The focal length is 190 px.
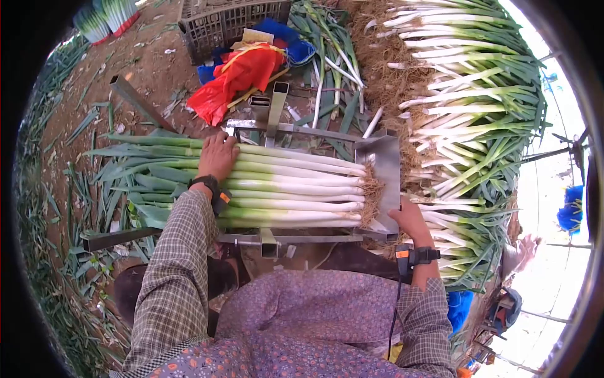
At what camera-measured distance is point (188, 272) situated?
0.202 m

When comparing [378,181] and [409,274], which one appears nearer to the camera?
[409,274]

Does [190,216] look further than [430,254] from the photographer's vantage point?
No

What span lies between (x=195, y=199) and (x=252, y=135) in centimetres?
46.1

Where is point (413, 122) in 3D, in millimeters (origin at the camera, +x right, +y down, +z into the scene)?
(346, -251, 522)

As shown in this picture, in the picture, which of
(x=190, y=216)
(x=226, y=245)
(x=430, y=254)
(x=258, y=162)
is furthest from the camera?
(x=226, y=245)

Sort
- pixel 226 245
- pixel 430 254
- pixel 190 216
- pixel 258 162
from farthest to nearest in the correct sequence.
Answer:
1. pixel 226 245
2. pixel 258 162
3. pixel 430 254
4. pixel 190 216

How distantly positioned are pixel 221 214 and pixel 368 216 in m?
0.398

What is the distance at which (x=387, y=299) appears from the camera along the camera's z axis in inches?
14.64

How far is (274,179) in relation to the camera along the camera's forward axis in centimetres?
49.1

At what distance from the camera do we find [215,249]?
2.109ft

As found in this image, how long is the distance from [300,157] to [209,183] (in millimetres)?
255

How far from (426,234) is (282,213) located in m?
0.354

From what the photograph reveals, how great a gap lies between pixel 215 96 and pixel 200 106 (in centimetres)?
7.1

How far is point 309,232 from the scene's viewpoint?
73.0 cm

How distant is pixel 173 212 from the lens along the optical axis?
262 millimetres

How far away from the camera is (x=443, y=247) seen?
0.648 m

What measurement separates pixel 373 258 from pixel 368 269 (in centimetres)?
4.0

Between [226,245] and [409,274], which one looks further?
[226,245]

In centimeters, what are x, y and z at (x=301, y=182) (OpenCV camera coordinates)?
(-1.3, -4.6, 50.5)

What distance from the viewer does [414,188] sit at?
2.319ft

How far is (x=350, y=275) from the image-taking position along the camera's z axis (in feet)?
1.398

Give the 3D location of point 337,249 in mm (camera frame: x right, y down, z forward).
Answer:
(119, 189, 715)
